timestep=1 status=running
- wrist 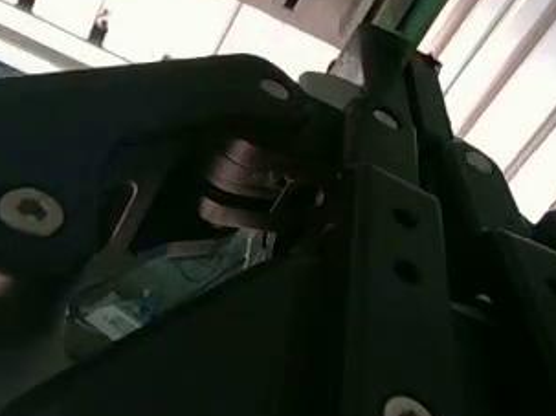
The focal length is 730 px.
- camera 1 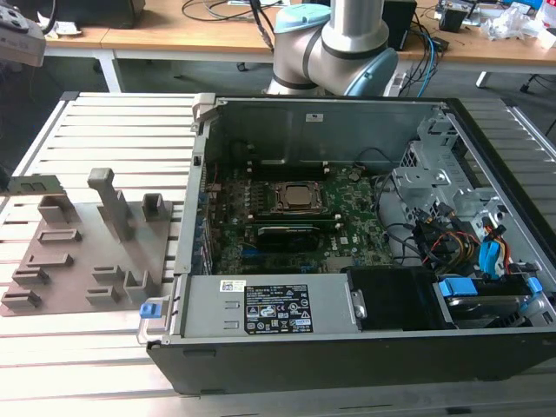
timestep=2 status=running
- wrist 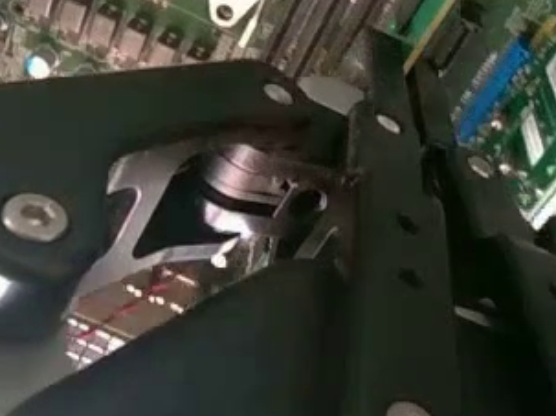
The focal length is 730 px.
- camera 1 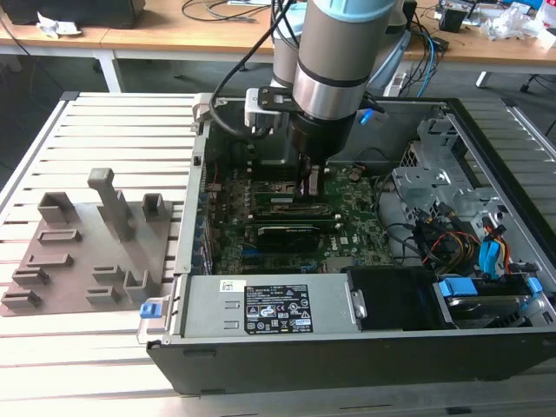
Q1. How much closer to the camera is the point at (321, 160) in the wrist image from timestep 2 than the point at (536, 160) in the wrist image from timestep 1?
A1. 28.4 centimetres

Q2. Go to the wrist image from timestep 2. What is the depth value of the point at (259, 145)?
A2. approximately 11.2 centimetres

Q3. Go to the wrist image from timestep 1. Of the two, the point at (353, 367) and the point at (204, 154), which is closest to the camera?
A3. the point at (353, 367)

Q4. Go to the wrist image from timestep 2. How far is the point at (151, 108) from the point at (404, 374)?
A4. approximately 4.9 centimetres

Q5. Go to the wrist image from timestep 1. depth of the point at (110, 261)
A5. approximately 9.9 centimetres

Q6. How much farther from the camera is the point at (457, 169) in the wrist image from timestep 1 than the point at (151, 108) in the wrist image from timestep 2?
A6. 2.5 centimetres

